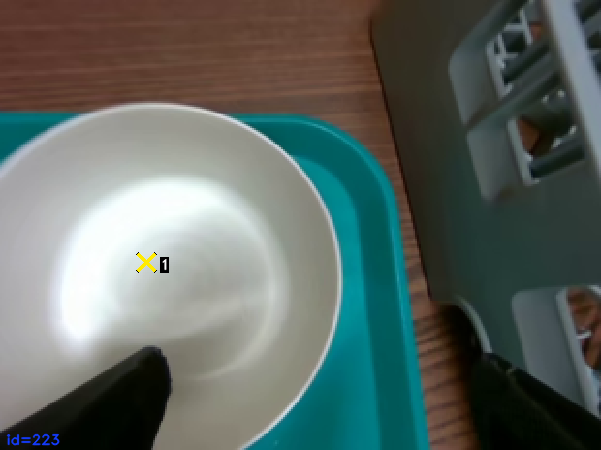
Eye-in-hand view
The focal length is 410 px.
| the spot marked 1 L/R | left |
